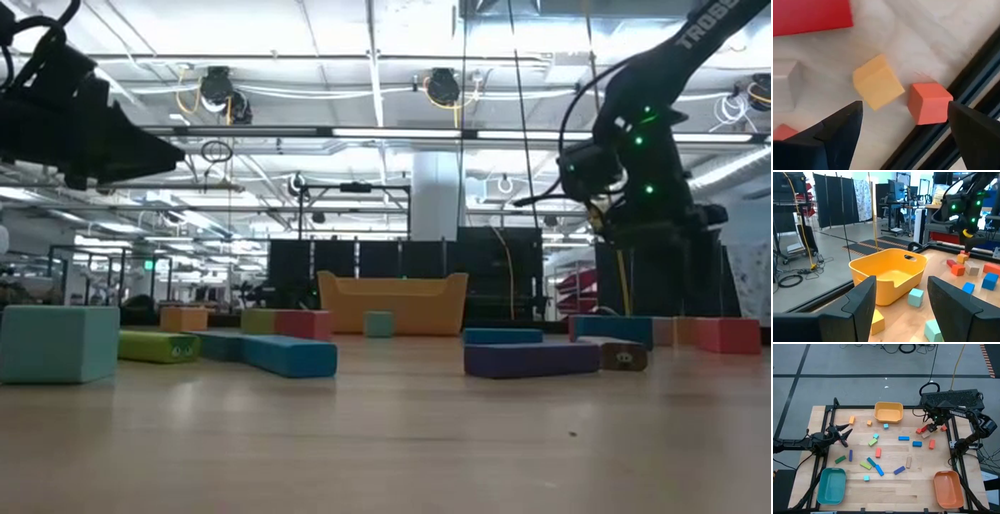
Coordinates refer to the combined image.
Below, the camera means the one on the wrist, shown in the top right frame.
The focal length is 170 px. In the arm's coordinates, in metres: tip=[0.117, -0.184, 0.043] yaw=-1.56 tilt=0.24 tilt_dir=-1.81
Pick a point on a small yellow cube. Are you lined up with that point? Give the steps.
Small yellow cube: pixel (877, 82)
Spot straight below the gripper: (894, 87)
Gap right in the picture: about -0.014 m
Gap up in the picture: about 0.007 m
Picture right, in the arm's axes = (cos(yaw), sin(yaw)) = (cos(-1.56), sin(-1.56)) = (0.011, -1.000)
Picture up, in the arm's axes = (-sin(yaw), cos(yaw)) = (1.000, 0.011)
Move = gap right * picture right + gap up * picture up = -0.014 * (0.011, -1.000) + 0.007 * (1.000, 0.011) = (0.007, 0.014) m
New position = tip + move = (0.117, -0.184) + (0.007, 0.014) = (0.124, -0.170) m
Distance to move = sqrt(0.007^2 + 0.014^2) = 0.016 m
Lined up (within 0.02 m)? 0.016 < 0.02, so yes
